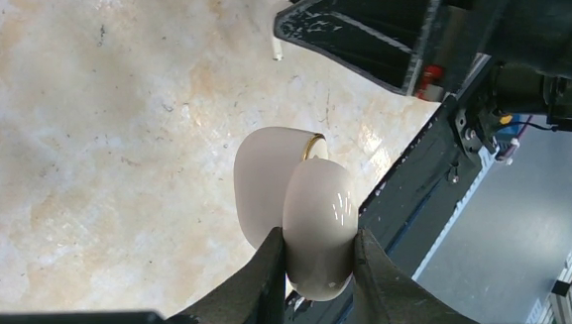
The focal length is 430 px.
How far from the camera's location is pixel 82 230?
246mm

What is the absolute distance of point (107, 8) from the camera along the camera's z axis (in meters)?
0.24

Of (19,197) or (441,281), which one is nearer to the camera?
(19,197)

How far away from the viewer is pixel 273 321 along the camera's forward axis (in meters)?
0.09

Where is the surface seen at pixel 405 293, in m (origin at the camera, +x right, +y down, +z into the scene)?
(0.025, 0.027, 0.086)

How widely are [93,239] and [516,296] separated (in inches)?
24.98

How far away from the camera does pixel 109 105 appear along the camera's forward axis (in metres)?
0.25

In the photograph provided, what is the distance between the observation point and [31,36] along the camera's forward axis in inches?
8.70

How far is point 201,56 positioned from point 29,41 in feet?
0.30

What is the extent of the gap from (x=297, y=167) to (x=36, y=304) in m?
0.19

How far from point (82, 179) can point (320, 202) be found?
170 millimetres

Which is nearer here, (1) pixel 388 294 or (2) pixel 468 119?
(1) pixel 388 294

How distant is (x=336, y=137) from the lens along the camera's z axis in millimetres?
358

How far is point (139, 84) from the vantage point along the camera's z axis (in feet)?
0.84

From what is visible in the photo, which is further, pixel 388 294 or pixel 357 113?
pixel 357 113

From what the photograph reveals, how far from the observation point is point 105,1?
239 mm

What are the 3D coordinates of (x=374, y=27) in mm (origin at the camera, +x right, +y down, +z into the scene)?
(43, -65, 208)

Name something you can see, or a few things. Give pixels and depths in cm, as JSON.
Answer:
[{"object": "charging case", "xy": [315, 208], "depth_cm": 12.2}, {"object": "table", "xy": [93, 95], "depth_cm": 24.1}]
